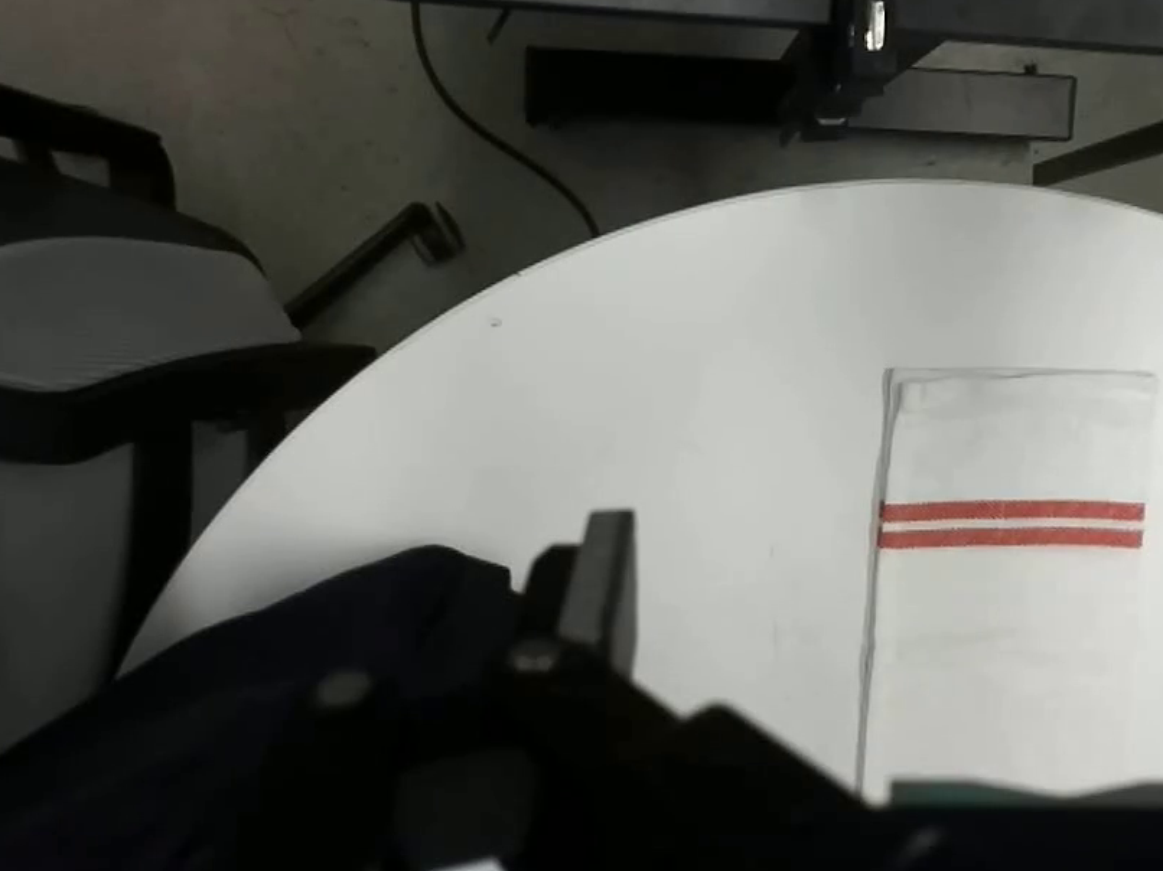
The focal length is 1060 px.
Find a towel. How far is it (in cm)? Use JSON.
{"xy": [1009, 604], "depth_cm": 58.5}
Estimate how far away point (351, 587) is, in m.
0.493
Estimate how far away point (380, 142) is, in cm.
144.3
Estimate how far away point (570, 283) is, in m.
0.557
